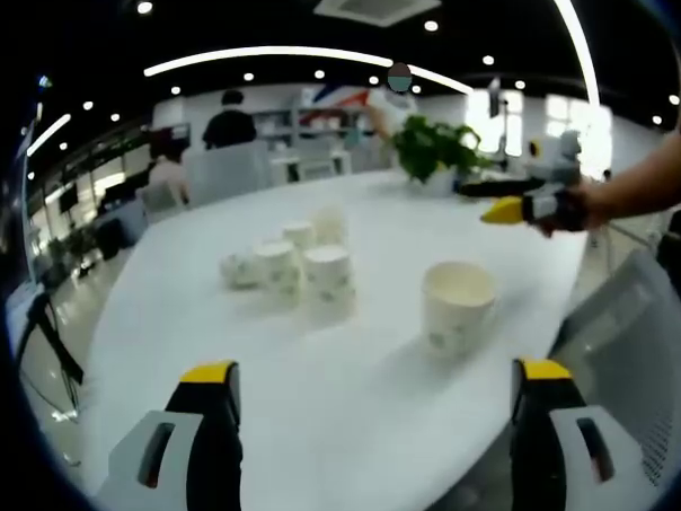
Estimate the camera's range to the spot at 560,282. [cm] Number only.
29.7
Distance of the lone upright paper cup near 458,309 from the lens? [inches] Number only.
6.9
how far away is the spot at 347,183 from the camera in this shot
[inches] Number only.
43.0
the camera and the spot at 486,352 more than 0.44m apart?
No
